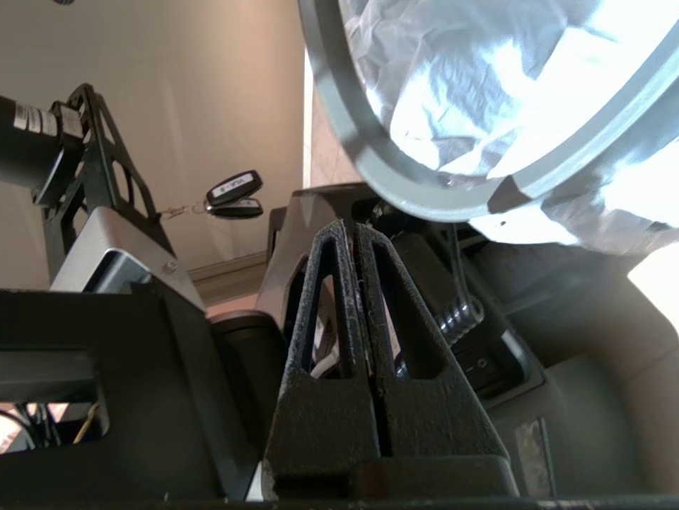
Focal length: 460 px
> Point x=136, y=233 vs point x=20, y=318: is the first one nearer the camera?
Nope.
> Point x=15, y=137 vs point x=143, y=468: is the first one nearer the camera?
Nope.
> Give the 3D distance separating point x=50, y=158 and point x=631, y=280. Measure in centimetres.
Approximately 58.8 cm.
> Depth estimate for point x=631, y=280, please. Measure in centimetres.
Approximately 44.2 cm.
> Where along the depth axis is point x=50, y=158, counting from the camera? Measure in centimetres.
Approximately 45.9 cm.
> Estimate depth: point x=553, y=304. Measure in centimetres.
Approximately 45.2 cm.
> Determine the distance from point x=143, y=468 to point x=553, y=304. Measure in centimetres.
Approximately 38.1 cm.
